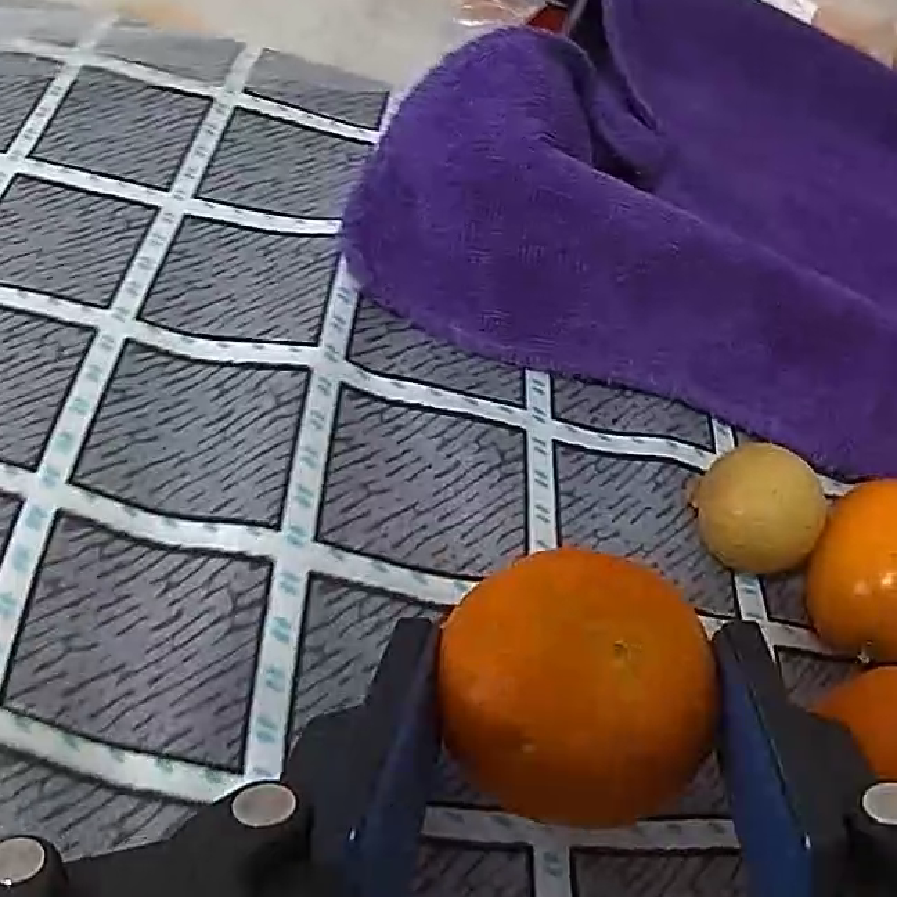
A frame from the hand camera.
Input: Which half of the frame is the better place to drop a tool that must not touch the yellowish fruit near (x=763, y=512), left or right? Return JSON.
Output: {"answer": "left"}
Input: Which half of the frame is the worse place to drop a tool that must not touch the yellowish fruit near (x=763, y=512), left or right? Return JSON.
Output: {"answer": "right"}
